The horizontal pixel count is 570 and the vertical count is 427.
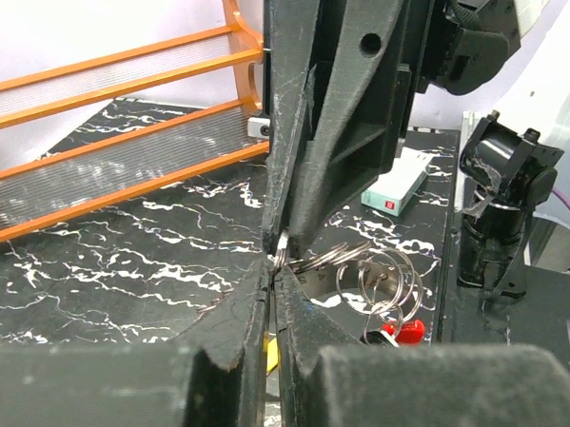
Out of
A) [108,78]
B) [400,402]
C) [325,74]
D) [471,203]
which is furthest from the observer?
[108,78]

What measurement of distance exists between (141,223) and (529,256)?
0.506m

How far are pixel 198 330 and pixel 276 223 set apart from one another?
61 mm

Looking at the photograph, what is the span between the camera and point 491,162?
424 millimetres

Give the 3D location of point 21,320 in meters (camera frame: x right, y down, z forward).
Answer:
(-0.308, 0.125, 0.468)

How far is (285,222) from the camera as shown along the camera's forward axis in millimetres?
141

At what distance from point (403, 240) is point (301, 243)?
15.97 inches

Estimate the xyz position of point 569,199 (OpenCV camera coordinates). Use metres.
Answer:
(0.381, -0.019, 0.553)

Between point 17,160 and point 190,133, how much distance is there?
1.018ft

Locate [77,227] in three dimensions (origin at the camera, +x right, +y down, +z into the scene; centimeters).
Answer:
(-30.0, 2.1, 58.6)

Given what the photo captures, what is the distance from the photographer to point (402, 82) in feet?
0.575

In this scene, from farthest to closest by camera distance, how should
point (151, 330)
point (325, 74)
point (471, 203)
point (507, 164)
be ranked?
point (471, 203)
point (151, 330)
point (507, 164)
point (325, 74)

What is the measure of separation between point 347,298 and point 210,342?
1.304 ft

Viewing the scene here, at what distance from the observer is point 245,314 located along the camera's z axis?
0.092 m

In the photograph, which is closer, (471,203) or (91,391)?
(91,391)

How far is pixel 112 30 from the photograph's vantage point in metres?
0.829

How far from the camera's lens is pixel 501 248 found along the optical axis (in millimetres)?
478

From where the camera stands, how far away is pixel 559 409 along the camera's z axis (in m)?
0.030

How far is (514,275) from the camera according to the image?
1.502 feet

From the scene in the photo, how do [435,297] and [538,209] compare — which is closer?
[435,297]

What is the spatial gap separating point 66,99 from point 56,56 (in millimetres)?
284

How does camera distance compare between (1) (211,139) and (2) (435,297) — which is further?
(1) (211,139)

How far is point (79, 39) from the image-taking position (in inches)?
31.06
